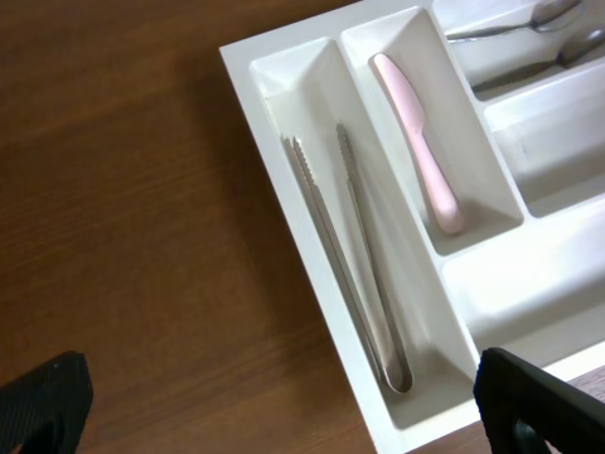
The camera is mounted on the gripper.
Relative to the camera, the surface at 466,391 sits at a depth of 31 cm.
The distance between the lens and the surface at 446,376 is 33 cm.
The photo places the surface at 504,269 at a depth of 36 cm.
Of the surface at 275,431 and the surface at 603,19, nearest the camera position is the surface at 275,431.
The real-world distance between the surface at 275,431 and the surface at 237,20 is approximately 36 cm.
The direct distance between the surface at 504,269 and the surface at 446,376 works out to 11 cm.
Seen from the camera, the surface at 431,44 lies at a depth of 35 cm.
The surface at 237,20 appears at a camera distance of 38 cm.
